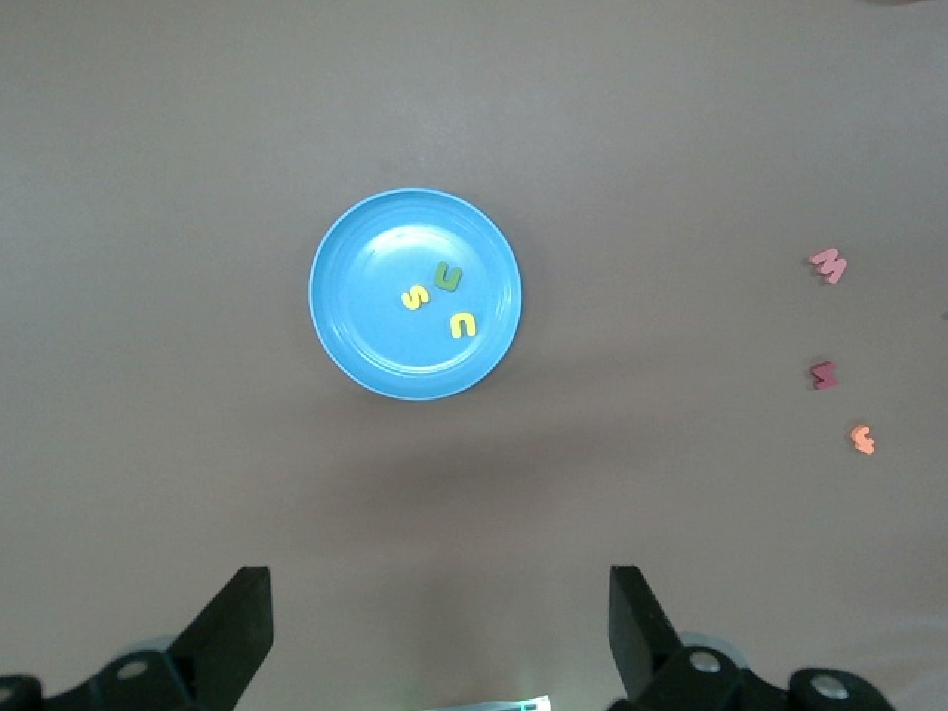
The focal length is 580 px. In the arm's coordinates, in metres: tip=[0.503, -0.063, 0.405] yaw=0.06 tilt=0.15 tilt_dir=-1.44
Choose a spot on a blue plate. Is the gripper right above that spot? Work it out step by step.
Blue plate: at (416, 274)
Going straight down, the gripper lands at: (463, 330)
Offset right in the picture ~ -0.043 m
Offset up in the picture ~ 0.053 m
Picture right, in the arm's axes = (cos(yaw), sin(yaw)) = (cos(0.06), sin(0.06)) = (0.998, 0.060)
Picture up, in the arm's axes = (-sin(yaw), cos(yaw)) = (-0.060, 0.998)
Move = offset right * picture right + offset up * picture up = -0.043 * (0.998, 0.060) + 0.053 * (-0.060, 0.998) = (-0.046, 0.050) m
New position = tip + move = (0.503, -0.063) + (-0.046, 0.050) = (0.457, -0.013) m
Distance to move = sqrt((-0.046)**2 + 0.050**2) = 0.068 m
Lined up (within 0.02 m)? 0.068 >= 0.02, so no
